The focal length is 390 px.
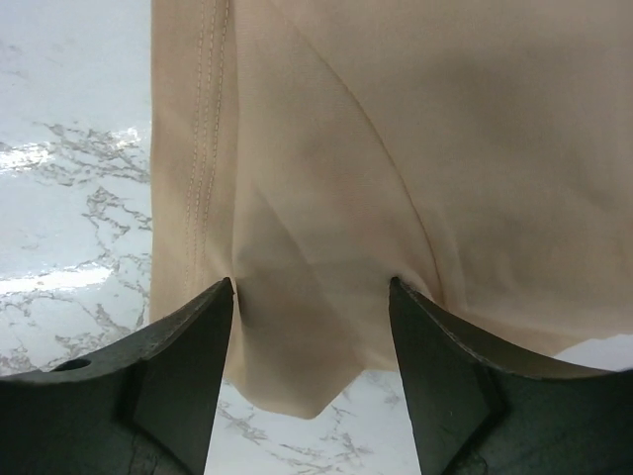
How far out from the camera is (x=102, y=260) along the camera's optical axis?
0.536 feet

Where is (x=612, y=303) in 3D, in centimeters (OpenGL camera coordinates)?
(11.8, -2.6, -15.1)

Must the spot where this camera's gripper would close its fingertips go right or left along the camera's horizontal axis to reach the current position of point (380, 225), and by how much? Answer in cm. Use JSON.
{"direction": "right", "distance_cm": 2.6}

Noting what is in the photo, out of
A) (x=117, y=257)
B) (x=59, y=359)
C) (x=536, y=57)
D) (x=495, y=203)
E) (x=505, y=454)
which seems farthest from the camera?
(x=59, y=359)

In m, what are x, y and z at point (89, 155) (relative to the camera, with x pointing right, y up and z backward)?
(-0.082, 0.030, -0.140)

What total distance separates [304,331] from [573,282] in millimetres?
108

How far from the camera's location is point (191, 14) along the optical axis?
0.377 feet

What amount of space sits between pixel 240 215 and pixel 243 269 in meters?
0.023

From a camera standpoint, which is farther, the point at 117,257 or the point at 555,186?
the point at 117,257

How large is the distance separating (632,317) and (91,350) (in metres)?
0.245

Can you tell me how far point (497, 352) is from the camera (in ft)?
0.265

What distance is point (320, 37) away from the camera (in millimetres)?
113

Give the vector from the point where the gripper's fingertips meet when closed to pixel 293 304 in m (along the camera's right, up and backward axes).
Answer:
(-0.007, -0.006, -0.010)

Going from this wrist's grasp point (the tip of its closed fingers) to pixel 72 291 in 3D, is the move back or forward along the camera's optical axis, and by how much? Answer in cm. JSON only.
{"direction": "forward", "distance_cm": 2.4}

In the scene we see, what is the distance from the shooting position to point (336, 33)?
0.368 feet

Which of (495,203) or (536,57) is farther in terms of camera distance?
(495,203)

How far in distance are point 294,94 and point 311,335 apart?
3.91 inches

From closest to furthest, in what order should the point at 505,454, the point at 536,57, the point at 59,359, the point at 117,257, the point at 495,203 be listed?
the point at 505,454 < the point at 536,57 < the point at 495,203 < the point at 117,257 < the point at 59,359

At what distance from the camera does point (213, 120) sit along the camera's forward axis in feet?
0.429

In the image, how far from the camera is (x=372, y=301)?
158 millimetres

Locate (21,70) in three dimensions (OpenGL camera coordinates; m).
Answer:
(-0.096, 0.055, -0.126)

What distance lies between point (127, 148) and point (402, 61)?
3.87 inches

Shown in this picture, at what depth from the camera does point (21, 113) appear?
0.435ft

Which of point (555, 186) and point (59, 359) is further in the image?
point (59, 359)

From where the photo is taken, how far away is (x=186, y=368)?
97 millimetres

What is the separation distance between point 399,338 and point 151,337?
0.082m

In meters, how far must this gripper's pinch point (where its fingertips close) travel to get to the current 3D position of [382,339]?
0.046
